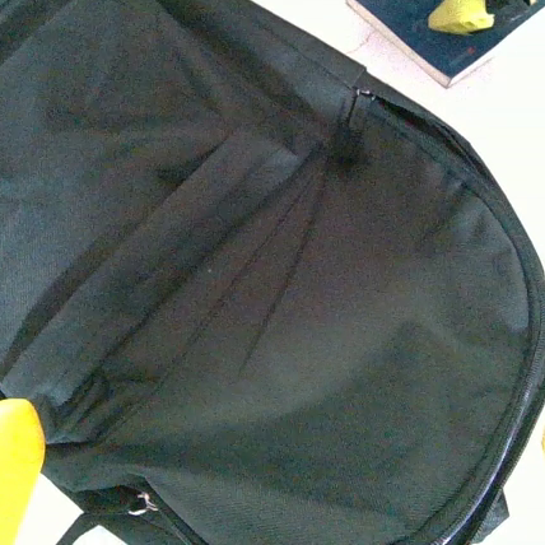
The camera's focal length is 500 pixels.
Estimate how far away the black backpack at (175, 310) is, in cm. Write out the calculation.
Physical size: about 30.6 cm
Endpoints: (66, 493), (333, 48)
Size in the image = sqrt((333 - 66)^2 + (493 - 48)^2) = 519 px
Distance from the camera = focal length * physical size / size in the image = 500 * 30.6 / 519 = 29.5 cm
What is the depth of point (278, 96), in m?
0.337
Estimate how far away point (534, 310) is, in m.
0.276
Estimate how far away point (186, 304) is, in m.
0.283
